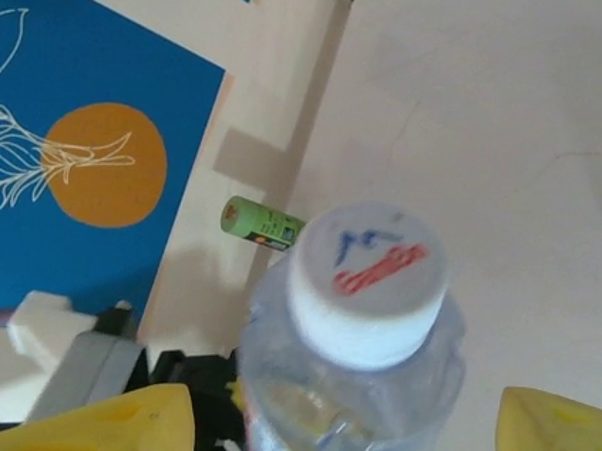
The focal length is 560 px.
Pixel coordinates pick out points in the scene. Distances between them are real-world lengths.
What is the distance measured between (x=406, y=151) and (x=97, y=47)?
40.5 centimetres

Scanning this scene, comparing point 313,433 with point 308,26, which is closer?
point 313,433

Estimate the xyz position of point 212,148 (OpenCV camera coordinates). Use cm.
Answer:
(-12.6, -11.1, 81.4)

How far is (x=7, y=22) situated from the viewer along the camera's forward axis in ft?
2.134

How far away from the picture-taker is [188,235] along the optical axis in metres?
0.805

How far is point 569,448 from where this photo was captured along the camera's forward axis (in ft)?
0.223

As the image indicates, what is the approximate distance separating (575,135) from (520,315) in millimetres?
168

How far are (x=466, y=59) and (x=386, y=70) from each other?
5.23 inches

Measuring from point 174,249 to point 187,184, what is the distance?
93 millimetres

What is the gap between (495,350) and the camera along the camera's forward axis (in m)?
0.484

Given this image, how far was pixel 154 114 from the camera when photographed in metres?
0.758

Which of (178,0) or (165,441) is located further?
(178,0)

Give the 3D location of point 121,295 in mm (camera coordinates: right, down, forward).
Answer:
(-236, 92, 757)

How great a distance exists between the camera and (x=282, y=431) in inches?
5.78

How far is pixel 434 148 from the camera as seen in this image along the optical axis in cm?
61.7

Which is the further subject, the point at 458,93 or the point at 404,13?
the point at 404,13

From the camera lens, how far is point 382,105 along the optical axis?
0.714m

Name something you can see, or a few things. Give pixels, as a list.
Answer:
- white cap [365,283]
